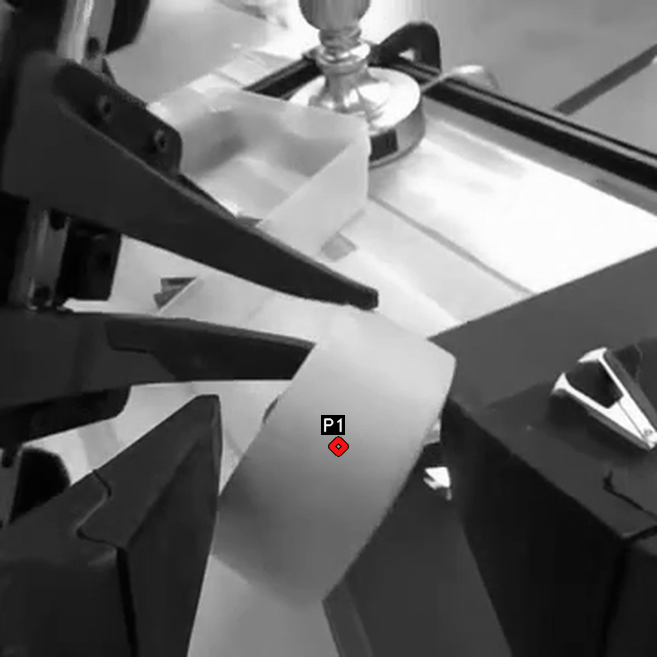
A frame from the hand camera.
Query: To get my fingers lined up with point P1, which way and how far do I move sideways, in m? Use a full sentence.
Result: The left/right displacement of point P1 relative to the tool tip is 0.002 m to the left.
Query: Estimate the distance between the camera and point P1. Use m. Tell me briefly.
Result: Measured from the camera, point P1 is 0.101 m away.
